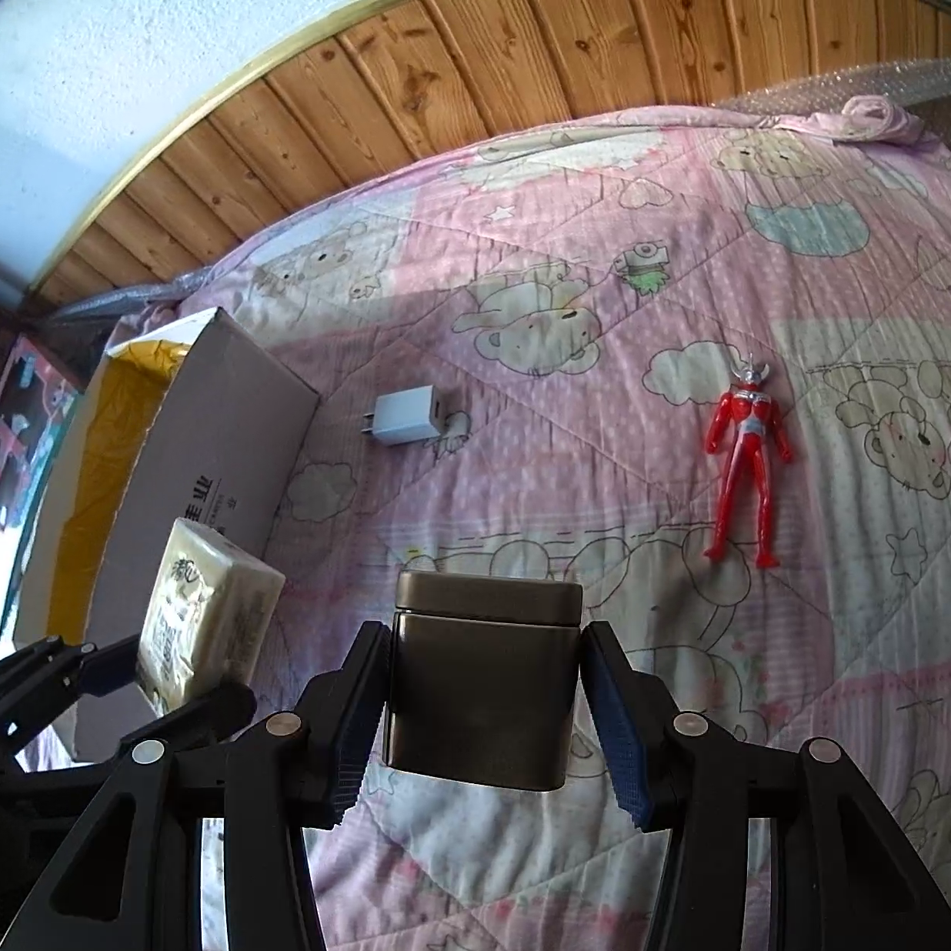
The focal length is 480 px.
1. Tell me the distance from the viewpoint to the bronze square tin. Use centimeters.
about 10.7 centimeters
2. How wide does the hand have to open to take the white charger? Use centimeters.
about 3.6 centimeters
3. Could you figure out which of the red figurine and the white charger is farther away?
the white charger
